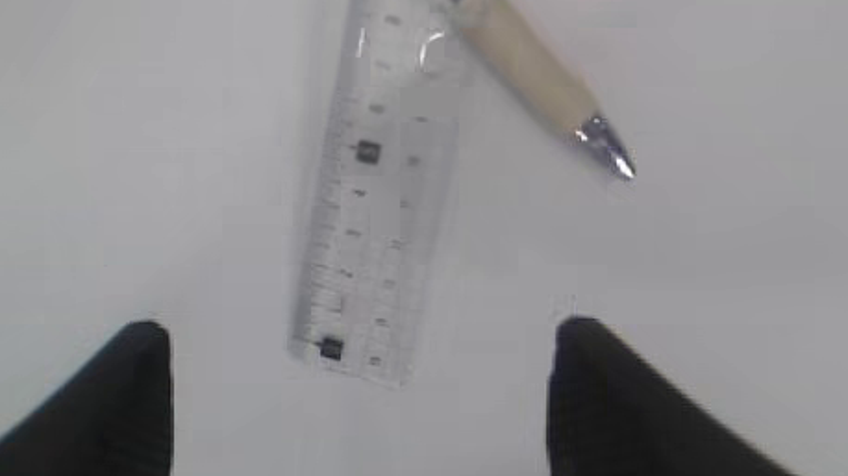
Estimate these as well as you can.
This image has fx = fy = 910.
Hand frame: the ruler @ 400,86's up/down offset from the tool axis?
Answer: up: 1.2 cm
